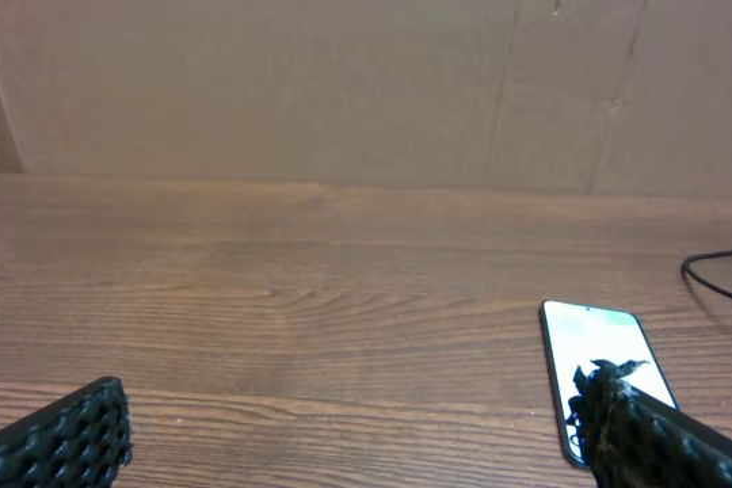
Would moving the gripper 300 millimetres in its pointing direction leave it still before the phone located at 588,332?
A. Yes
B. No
B

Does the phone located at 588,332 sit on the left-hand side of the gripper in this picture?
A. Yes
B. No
B

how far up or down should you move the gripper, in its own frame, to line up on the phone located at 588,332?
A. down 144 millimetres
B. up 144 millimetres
A

